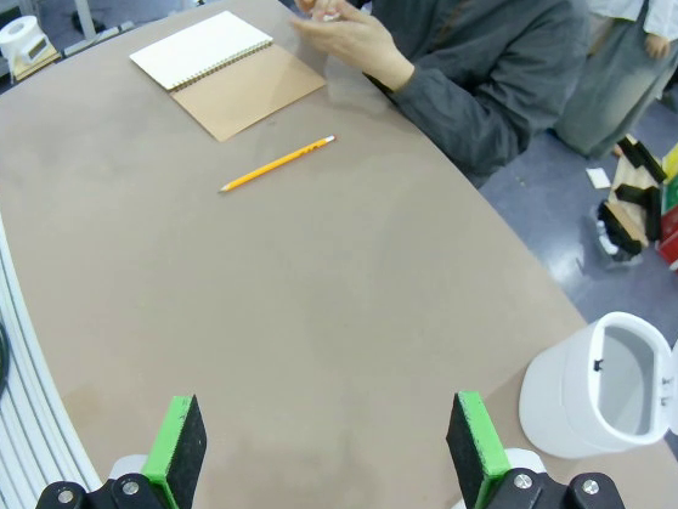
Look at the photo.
What's the distance to the point at (400, 88) from the camera position?
Options: 282 mm | 130 mm | 611 mm | 60 mm
=> 611 mm
Which object has the greater depth, the point at (106, 197) or the point at (564, 116)?
Options: the point at (564, 116) | the point at (106, 197)
=> the point at (564, 116)
What distance is the point at (188, 412) from the camera at?
Options: 120 mm | 209 mm
=> 120 mm
what depth is the point at (197, 379) at
Options: 431 mm | 904 mm
=> 431 mm
